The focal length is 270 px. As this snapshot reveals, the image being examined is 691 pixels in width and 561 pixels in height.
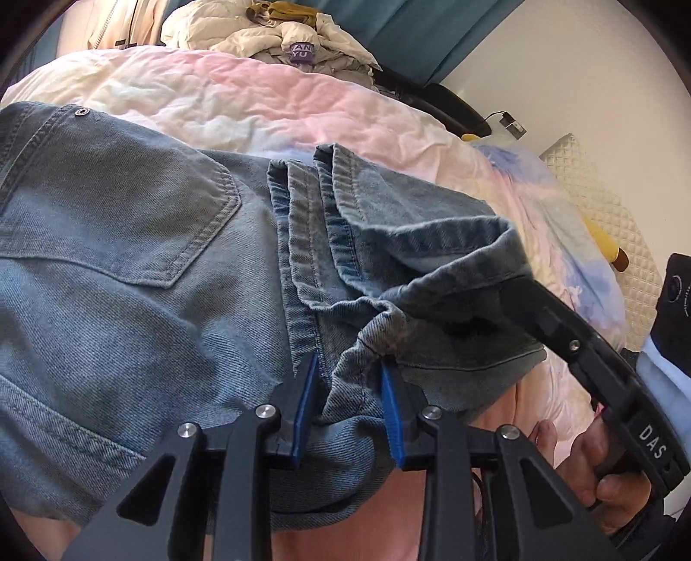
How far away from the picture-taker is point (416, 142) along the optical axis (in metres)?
0.430

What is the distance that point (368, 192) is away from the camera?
18.9 centimetres

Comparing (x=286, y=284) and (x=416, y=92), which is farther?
(x=416, y=92)

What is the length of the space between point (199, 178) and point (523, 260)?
0.589 feet

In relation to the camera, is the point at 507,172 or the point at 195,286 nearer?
the point at 195,286

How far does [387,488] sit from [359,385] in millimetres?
81

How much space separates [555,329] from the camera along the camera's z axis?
80 millimetres

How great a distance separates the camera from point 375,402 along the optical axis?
108mm

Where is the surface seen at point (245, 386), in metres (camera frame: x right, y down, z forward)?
(-0.041, 0.037, 0.098)

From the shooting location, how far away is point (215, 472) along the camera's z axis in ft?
0.209

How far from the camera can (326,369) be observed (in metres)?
0.122

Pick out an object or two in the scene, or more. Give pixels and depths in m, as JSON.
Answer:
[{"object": "pink duvet", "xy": [259, 99], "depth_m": 0.263}]

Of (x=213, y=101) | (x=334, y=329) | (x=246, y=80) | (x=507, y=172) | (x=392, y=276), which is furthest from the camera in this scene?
(x=507, y=172)

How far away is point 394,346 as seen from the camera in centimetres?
11.8

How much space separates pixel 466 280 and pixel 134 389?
5.53 inches

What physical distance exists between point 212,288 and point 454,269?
112 millimetres

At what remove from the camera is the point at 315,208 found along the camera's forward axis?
16.8cm

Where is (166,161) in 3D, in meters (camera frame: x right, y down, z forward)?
(-0.109, -0.081, 0.118)
